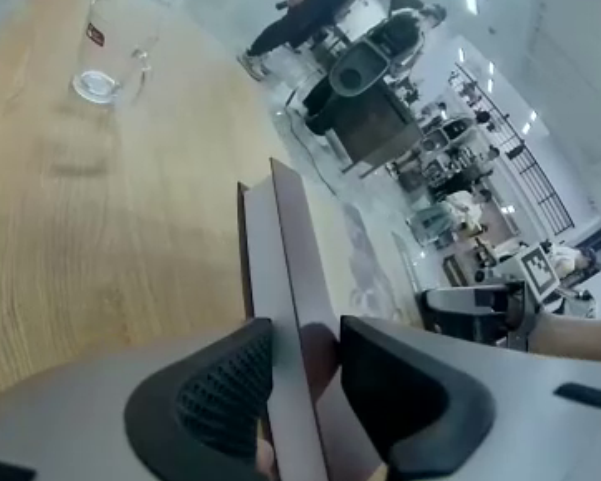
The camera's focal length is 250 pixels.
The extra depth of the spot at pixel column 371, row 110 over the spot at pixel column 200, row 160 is 164.5 cm.
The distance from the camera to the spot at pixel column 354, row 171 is 248.8 cm.
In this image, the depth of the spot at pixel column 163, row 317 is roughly 20.5 cm.
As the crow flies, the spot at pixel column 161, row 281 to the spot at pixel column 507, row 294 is 34.8 cm.
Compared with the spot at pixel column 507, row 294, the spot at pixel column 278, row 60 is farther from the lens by 217.6 cm.
